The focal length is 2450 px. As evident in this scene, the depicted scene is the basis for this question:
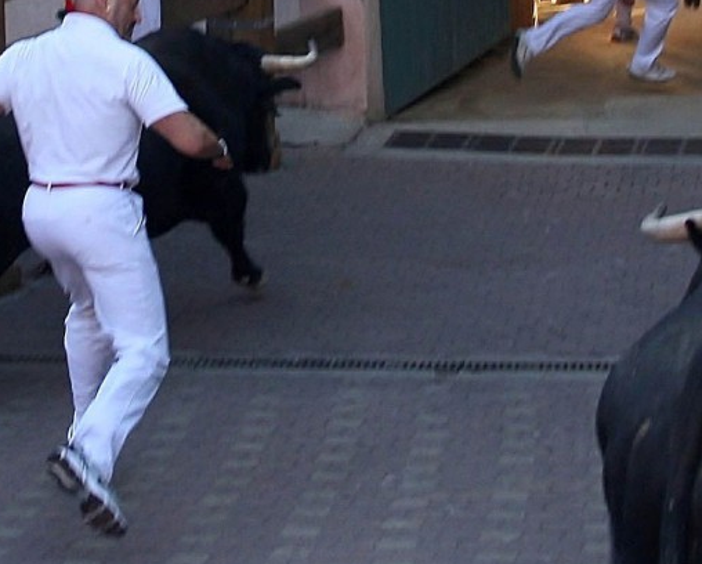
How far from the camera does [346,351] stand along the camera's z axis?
8.90m

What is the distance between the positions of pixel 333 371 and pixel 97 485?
6.77 ft

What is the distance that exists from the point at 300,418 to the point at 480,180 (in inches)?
143

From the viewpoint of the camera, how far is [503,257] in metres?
10.1

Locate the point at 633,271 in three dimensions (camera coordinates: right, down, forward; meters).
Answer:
(1.13, -0.04, 9.76)

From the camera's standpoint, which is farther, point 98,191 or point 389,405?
point 389,405

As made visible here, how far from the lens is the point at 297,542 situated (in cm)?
699

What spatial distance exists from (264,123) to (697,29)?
269 inches

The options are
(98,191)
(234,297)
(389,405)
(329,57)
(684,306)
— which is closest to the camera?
(684,306)

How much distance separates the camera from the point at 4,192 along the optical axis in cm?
812

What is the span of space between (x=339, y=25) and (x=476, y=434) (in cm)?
514

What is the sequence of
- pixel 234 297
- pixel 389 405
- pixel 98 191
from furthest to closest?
pixel 234 297 > pixel 389 405 > pixel 98 191

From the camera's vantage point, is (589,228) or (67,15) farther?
(589,228)

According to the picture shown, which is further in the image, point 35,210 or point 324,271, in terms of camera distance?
point 324,271

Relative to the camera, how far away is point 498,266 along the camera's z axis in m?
10.0

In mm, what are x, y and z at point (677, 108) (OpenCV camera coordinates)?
(1756, -932, 13084)

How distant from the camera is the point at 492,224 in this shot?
1071 centimetres

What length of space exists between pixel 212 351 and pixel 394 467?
156cm

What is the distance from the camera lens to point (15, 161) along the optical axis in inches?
320

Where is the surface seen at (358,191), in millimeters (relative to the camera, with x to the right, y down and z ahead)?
(35, -421, 11416)

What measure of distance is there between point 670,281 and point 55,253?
333cm

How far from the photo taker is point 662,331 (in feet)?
17.4

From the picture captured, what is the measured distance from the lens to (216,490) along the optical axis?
7.47 meters
